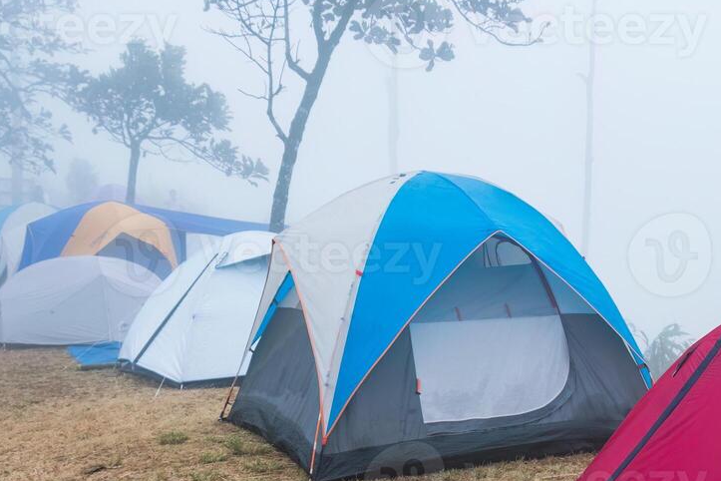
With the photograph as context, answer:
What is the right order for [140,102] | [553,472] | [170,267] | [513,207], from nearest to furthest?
1. [553,472]
2. [513,207]
3. [170,267]
4. [140,102]

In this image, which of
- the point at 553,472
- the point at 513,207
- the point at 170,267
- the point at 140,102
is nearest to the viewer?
the point at 553,472

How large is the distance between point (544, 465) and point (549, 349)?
0.83 meters

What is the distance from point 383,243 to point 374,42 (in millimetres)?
11332

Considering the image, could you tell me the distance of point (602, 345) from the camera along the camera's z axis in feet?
17.9

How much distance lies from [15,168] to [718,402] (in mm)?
35938

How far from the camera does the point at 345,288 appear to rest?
528 centimetres

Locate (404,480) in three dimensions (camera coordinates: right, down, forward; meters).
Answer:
(0.30, 1.57, 4.92)

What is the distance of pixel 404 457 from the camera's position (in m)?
4.99

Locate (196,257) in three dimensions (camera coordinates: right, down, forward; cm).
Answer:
(-175, 21, 879)

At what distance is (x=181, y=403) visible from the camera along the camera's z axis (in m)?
7.51

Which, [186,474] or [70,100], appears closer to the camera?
[186,474]

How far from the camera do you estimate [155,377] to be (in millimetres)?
8694

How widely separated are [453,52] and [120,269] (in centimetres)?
721

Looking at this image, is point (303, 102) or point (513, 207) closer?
point (513, 207)

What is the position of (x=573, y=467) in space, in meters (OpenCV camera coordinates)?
(1.46, 1.55, 4.98)

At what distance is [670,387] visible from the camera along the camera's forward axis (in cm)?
352

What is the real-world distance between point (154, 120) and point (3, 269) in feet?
24.8

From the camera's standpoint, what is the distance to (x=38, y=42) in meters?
24.9

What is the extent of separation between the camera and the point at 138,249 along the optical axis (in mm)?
13011

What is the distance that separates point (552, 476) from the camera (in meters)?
4.82

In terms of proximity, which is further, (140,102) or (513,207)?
(140,102)

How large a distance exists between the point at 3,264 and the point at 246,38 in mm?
6260
